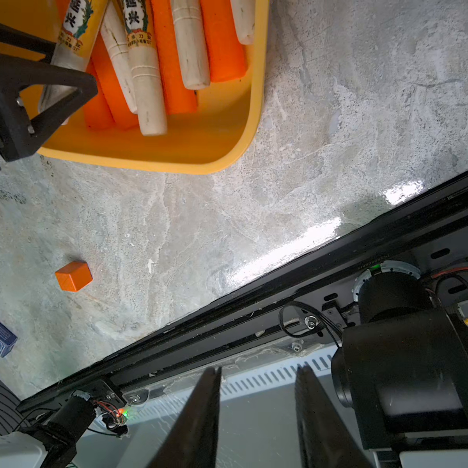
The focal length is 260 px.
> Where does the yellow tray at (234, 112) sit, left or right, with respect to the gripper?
left
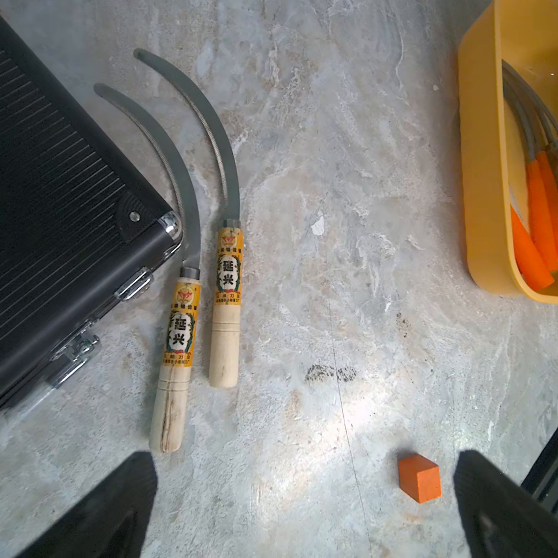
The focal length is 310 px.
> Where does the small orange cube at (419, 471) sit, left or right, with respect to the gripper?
right
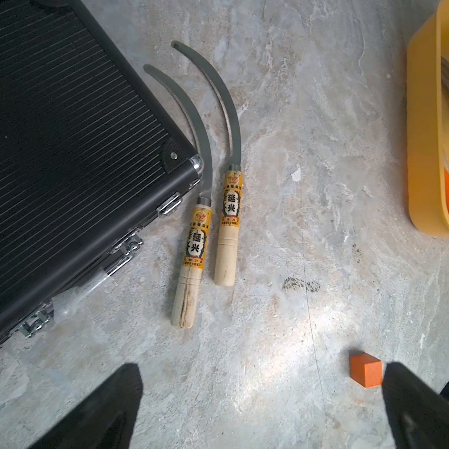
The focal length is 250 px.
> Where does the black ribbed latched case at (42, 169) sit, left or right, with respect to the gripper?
left
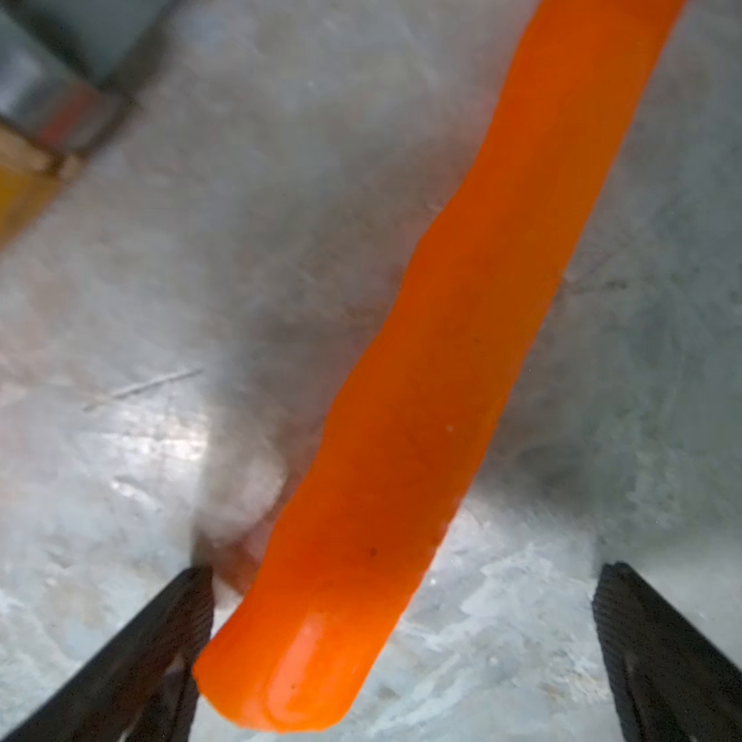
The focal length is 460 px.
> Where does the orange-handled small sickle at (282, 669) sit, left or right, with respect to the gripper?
left
